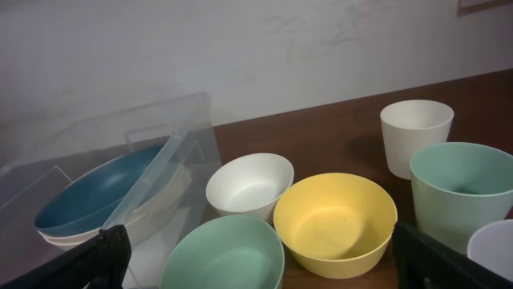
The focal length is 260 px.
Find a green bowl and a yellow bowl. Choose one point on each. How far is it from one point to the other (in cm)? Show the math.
Green bowl: pixel (227, 257), depth ~ 29.7 cm
Yellow bowl: pixel (335, 211), depth ~ 31.8 cm
Gap in the image plane ~ 13.8 cm
Depth gap = 31.8 - 29.7 = 2.1 cm
Distance = sqrt(gap in the image plane**2 + depth gap**2) = sqrt(13.8**2 + 2.1**2) = 14.0 cm
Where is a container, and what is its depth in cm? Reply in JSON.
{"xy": [62, 151], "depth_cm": 44.3}
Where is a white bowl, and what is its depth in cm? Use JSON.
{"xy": [246, 185], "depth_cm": 40.2}
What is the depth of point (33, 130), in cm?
71.3
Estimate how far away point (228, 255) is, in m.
0.298
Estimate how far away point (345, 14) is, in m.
0.506
